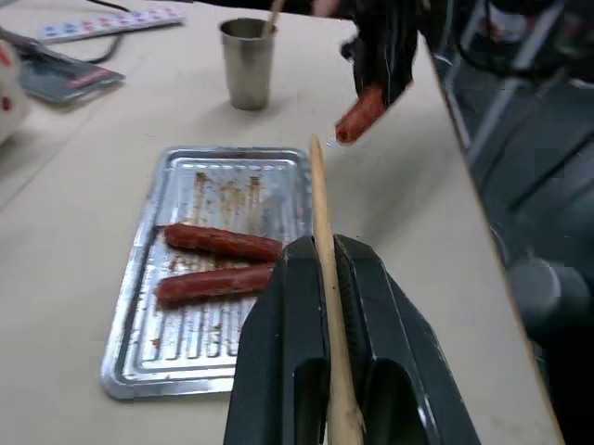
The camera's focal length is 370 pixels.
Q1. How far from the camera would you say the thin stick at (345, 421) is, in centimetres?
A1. About 6.1 centimetres

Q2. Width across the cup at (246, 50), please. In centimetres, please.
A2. About 5.4 centimetres

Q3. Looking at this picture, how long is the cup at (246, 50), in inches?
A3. About 4.4 inches

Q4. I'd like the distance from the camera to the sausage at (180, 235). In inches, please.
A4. About 10.9 inches

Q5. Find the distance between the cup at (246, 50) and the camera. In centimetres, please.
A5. About 40.1 centimetres

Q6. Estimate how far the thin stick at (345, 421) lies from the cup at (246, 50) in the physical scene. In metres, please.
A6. About 0.413 metres

